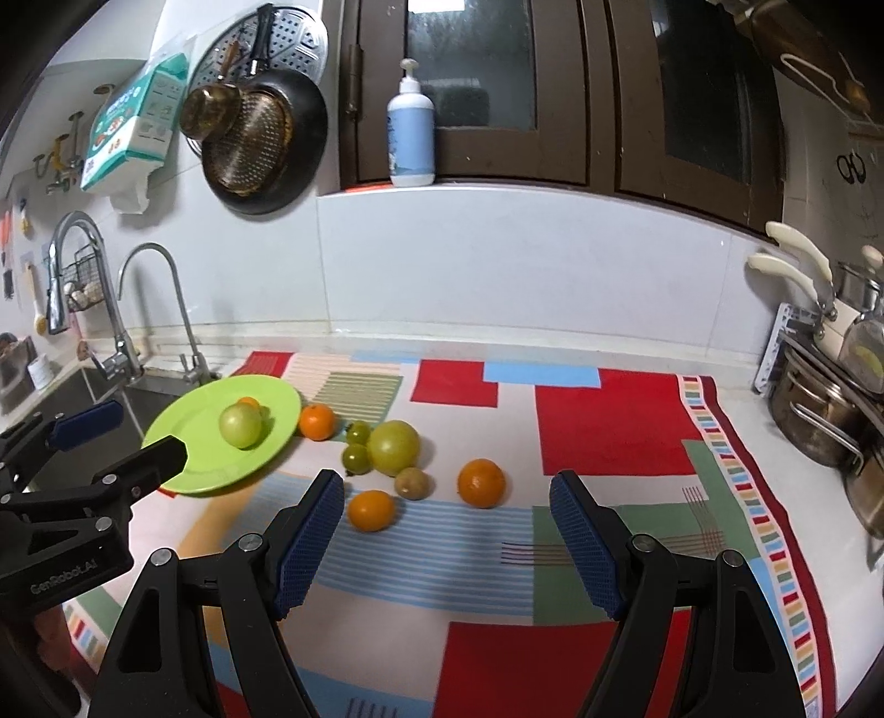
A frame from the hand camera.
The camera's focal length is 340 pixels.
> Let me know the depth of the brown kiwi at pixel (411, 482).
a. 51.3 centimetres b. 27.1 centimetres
b.
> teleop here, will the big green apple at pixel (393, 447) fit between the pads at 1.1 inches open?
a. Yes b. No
b.
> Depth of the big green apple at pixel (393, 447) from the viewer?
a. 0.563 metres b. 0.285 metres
b.
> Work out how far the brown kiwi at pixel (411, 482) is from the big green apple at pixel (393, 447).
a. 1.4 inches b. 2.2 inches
a.
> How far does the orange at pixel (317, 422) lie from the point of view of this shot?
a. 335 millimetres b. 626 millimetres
a.
